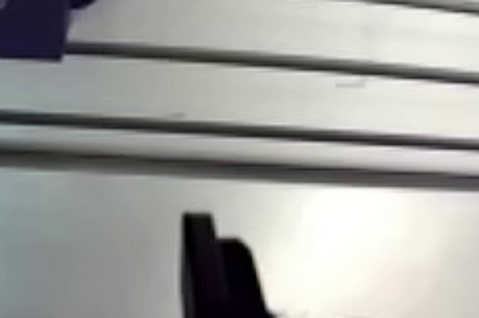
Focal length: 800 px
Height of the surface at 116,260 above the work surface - 0.0cm
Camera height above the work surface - 48.9cm
